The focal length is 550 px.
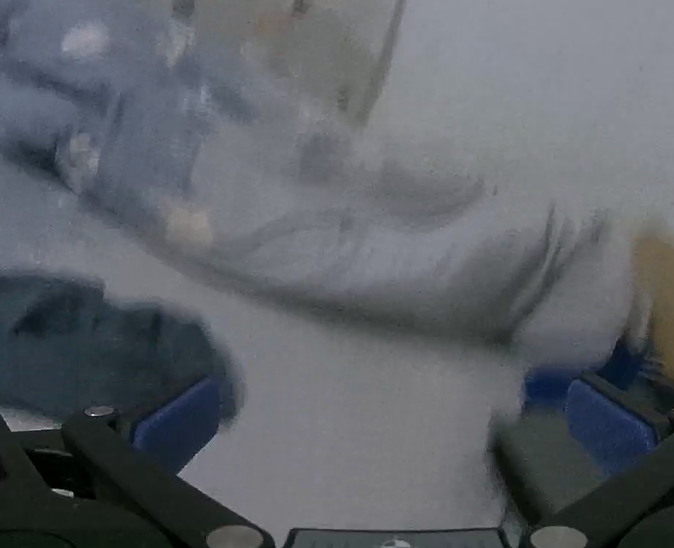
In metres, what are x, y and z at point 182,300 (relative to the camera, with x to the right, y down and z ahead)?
(-0.229, 0.040, 0.798)

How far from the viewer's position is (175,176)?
82.7 centimetres

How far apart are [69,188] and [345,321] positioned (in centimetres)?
50.9

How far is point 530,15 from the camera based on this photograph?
4.151 feet

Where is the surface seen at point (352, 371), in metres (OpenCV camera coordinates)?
(0.022, 0.150, 0.848)

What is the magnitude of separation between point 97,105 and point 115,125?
0.05m

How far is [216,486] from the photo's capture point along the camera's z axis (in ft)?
1.76

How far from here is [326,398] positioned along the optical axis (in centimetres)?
76.0

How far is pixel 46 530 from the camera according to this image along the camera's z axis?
0.06 metres

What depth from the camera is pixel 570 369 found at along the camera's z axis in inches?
42.41

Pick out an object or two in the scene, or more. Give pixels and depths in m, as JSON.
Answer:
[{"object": "bed sheet", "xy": [367, 408], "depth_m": 0.778}, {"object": "crumpled dark blue-grey garment", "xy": [59, 335], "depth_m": 0.554}]

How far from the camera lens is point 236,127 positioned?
986 mm

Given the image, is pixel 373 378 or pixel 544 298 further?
pixel 544 298

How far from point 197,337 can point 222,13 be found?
953mm

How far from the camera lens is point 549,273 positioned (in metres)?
1.03

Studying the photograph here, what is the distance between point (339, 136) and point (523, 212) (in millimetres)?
386

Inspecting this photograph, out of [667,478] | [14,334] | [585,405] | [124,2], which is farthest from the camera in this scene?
[124,2]

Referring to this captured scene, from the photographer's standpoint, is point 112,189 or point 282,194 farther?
point 282,194
